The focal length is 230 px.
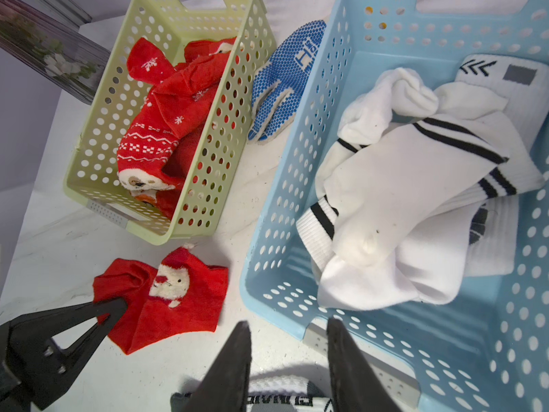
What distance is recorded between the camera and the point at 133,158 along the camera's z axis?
285mm

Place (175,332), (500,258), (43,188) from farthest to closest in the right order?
1. (43,188)
2. (175,332)
3. (500,258)

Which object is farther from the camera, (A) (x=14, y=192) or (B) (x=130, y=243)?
(A) (x=14, y=192)

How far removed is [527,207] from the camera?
0.188 m

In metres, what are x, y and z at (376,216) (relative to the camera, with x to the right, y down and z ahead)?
(0.079, 0.007, 0.175)

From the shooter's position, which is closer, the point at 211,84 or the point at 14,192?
the point at 211,84

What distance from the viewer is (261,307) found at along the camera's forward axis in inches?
7.48

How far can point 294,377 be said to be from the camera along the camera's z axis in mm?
242

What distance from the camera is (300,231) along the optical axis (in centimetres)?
23.9

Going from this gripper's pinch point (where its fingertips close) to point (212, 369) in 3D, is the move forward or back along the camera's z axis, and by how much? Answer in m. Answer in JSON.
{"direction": "back", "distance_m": 0.025}

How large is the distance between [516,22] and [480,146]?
0.119 metres

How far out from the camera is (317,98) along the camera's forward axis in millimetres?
217

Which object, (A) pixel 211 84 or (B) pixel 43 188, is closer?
(A) pixel 211 84

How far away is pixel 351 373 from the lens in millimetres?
66

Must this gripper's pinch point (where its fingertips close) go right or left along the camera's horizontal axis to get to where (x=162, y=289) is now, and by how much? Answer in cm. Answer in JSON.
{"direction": "left", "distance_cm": 12.9}

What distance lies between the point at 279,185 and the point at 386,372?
5.82 inches

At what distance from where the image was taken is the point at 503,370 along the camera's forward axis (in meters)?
0.163

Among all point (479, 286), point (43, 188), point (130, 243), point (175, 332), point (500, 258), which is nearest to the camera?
point (500, 258)

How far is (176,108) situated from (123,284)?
0.192m

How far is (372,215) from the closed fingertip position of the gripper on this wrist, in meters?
0.116

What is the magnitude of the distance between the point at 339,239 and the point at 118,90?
1.206 ft

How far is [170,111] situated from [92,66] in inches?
9.89

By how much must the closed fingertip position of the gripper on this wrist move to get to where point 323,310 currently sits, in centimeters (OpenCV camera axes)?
(4.0, 4.1, 11.8)

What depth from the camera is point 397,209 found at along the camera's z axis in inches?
6.57

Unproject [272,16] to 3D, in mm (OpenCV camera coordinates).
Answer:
(-2, -261, 337)

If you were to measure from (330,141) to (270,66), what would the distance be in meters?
0.122

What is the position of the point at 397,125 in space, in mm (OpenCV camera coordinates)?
(122, -74, 219)
